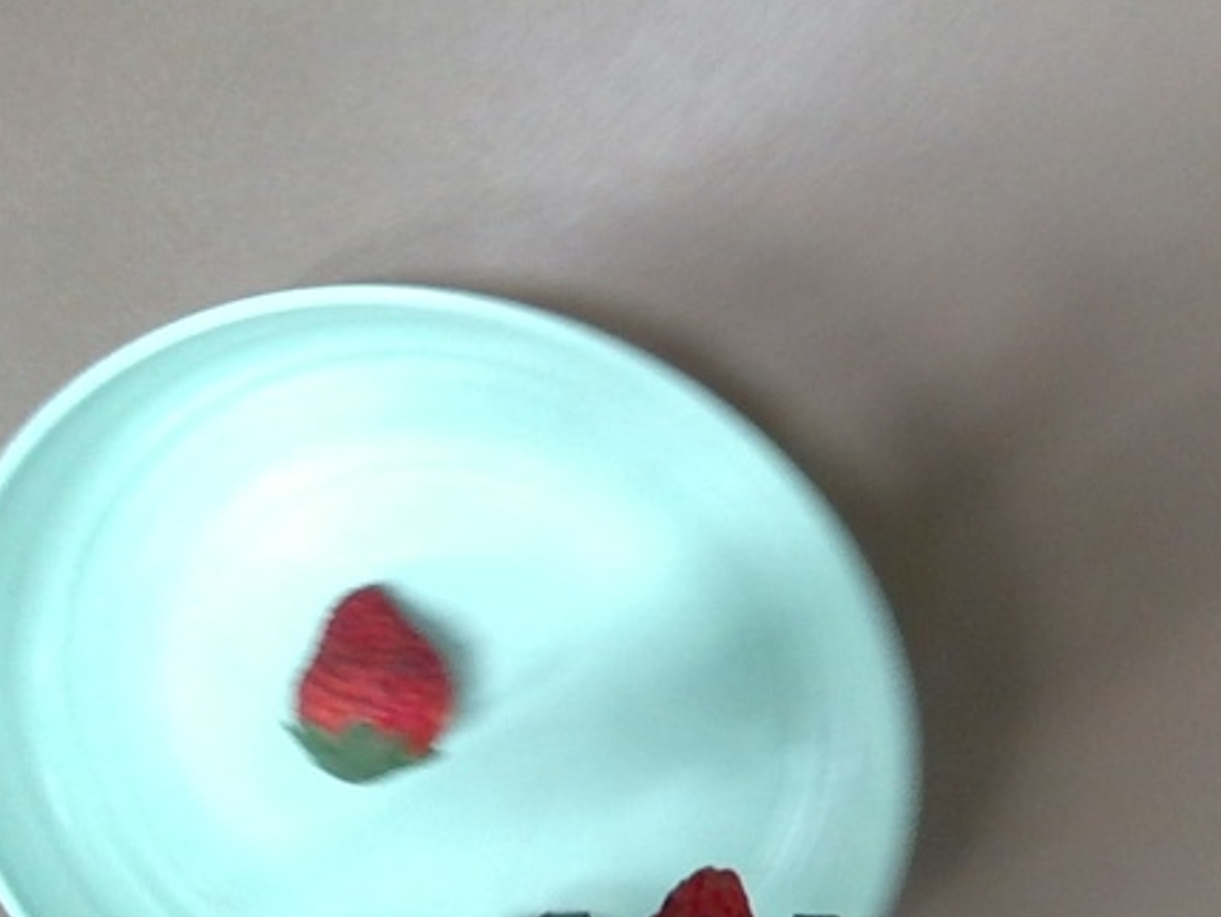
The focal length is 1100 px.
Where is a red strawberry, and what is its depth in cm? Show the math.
Position in the image: (379, 694)
Opposite edges: (306, 746), (426, 641)
Apparent size = sqrt((426 - 306)^2 + (746 - 641)^2) = 159 px
Real size ≈ 3.0 cm
Distance from the camera = focal length * real size / apparent size = 1100 * 3.0 / 159 = 20.8 cm
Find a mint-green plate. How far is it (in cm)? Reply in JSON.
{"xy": [663, 623], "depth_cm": 23.2}
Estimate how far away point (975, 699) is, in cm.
24.2
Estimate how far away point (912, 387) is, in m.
0.221
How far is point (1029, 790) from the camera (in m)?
0.249
